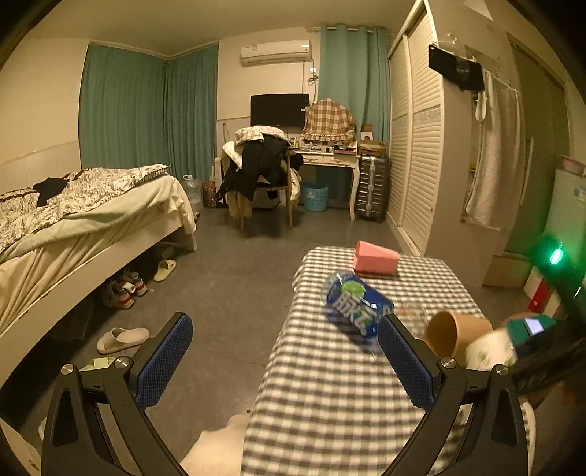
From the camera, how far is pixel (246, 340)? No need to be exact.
About 35 in.
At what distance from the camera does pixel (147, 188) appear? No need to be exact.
About 41 in.
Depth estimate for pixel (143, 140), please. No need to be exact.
About 96 in.
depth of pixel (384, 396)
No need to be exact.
About 8 in.
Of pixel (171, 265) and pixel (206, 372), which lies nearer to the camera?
Pixel (206, 372).
